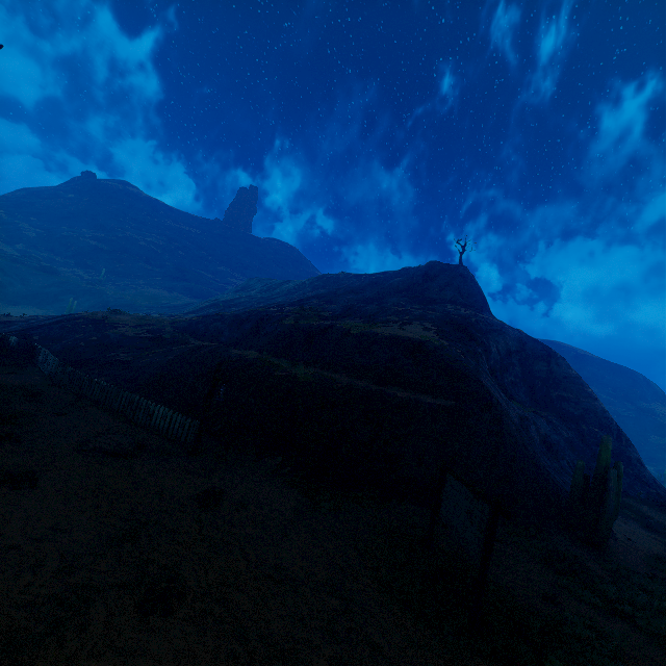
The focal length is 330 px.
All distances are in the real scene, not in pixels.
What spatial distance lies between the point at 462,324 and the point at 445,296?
961 cm

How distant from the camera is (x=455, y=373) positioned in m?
16.7

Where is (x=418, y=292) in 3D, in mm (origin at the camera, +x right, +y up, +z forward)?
(9587, 4474, 37188)

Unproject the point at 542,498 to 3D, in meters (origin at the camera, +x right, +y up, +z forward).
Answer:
(8.72, -6.90, 13.84)

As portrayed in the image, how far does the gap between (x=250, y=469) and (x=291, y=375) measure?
4978mm

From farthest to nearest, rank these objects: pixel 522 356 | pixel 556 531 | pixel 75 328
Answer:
pixel 522 356, pixel 75 328, pixel 556 531

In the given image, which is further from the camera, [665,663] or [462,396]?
[462,396]

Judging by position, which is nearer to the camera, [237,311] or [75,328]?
[75,328]

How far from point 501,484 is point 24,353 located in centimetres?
2624

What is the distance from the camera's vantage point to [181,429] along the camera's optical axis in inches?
456

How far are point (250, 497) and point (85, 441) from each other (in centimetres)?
526

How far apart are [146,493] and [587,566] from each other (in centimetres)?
1187

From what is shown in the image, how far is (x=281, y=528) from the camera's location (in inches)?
312

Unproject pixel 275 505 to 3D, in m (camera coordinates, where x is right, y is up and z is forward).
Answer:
(-1.52, -4.54, 8.77)

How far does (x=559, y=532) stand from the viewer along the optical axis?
1266 centimetres

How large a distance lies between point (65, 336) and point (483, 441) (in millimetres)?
28280

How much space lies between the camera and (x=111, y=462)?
8898mm

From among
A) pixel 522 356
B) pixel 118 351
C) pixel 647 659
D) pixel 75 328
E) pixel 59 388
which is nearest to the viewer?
pixel 647 659

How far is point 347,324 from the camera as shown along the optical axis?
72.2ft

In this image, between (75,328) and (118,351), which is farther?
(75,328)

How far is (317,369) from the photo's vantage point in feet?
55.6

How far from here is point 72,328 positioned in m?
25.5

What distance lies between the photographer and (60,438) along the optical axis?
386 inches
